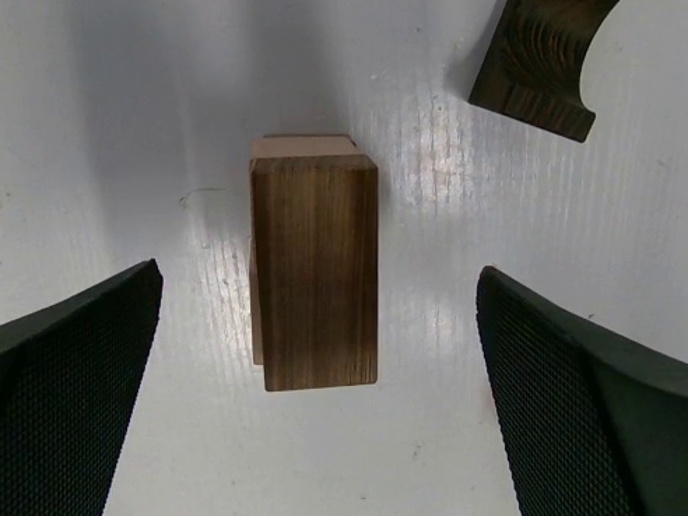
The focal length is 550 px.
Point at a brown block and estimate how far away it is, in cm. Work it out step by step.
Position in the image: (315, 291)
Edges: (251, 262), (376, 262)
Apparent span = 376 − 251 = 125 px
Real span ≈ 3.1 cm
Distance from the camera = focal length × real span ÷ apparent span = 550 × 3.1 ÷ 125 = 13.6 cm
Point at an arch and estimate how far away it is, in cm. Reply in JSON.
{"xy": [543, 10], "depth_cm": 16.5}
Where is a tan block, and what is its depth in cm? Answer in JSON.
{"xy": [298, 146], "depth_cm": 15.7}
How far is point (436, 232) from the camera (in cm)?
19.9
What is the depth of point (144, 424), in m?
0.210
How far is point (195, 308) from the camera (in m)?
0.197
